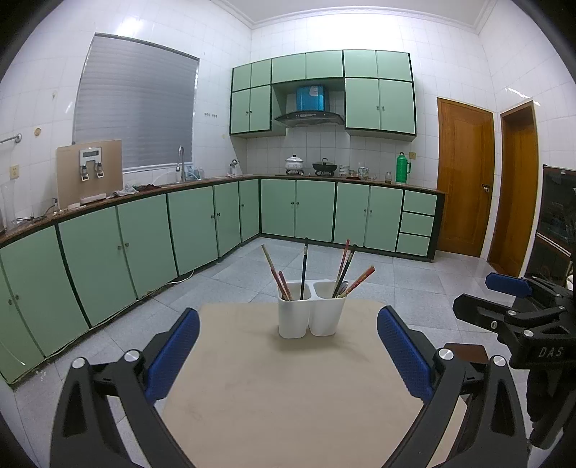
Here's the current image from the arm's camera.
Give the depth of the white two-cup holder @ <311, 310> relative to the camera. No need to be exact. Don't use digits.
Forty-seven centimetres.
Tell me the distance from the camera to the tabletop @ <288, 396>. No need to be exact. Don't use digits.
Thirty-four centimetres.
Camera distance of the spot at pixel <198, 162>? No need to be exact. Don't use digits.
Two hundred thirty-one centimetres.
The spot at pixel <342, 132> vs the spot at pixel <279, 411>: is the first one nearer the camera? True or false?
False.
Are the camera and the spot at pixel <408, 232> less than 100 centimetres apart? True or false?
False.
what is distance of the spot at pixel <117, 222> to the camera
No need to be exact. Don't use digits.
One hundred nine centimetres.
